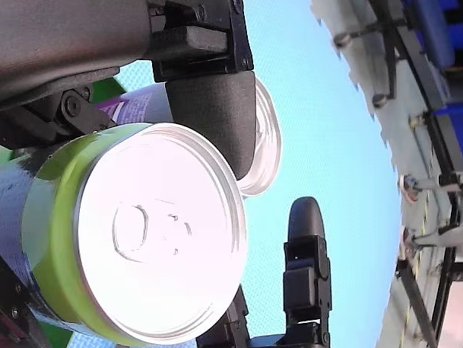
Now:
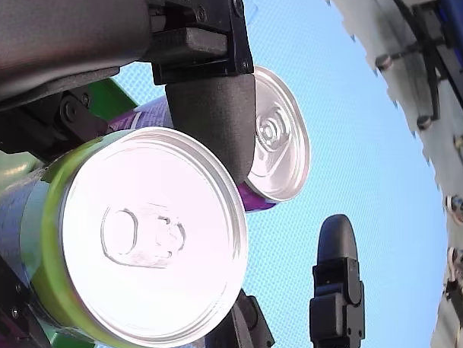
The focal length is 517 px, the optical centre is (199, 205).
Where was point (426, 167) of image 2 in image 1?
[384, 149]
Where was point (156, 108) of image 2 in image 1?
[137, 99]
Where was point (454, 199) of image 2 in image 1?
[406, 178]
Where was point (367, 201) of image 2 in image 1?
[323, 181]
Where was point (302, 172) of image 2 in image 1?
[273, 165]
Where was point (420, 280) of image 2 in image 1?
[372, 260]
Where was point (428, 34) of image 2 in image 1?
[389, 15]
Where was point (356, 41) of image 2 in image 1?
[323, 25]
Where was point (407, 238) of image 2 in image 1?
[361, 219]
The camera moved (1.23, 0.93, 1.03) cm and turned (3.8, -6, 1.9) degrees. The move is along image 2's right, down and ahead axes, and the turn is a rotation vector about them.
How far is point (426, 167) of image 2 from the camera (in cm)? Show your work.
Match in image 1: (384, 149)
Lens distortion: too large to triangulate
Depth by eye ≈ 66.0 cm
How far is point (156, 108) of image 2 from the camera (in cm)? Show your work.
Match in image 1: (137, 99)
Lens distortion: small
With the camera's turn undone = (137, 99) rotated by (-3.8, 6, -1.9) degrees = (189, 136)
Parallax in x = 189 - 156 = 33 px
Pixels from centre = 189 - 199 = -10 px
Depth = (focal length × move right - pixels from centre × move ahead) / parallax = (517 × 1.23 - (-10) × 1.03) / 33 = (635.91 - (-10.3)) / 33 = 646.21 / 33 = 19.6 cm
